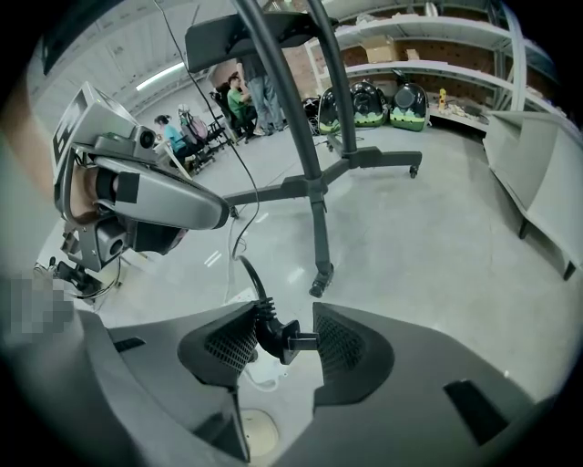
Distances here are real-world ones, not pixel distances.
Query: Length of the straight line joining point (323, 270) and point (249, 146)?
Result: 2.325 m
Query: Locate the screen stand with one point. Write "null" for anything that's not in the picture.
Result: (315, 191)
Query: Does point (237, 177) lie beyond 1.8 m of the camera?
Result: nope
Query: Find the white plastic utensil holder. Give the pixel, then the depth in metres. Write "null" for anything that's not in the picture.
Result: null
